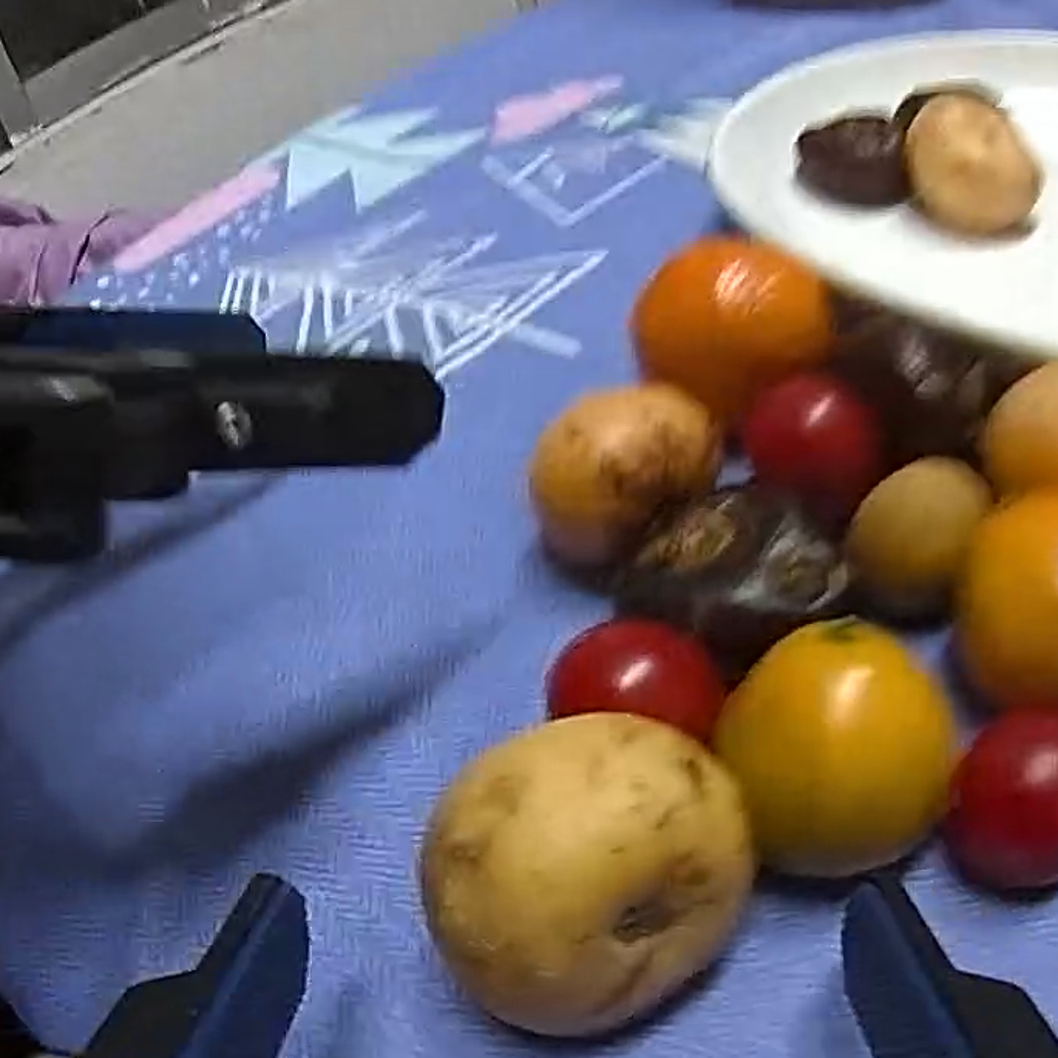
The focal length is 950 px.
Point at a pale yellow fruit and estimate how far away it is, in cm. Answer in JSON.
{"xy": [584, 871], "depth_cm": 11.5}
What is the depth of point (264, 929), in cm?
10.7
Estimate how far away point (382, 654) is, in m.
0.203
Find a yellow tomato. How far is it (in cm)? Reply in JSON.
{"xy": [830, 749], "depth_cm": 12.9}
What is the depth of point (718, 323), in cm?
19.6
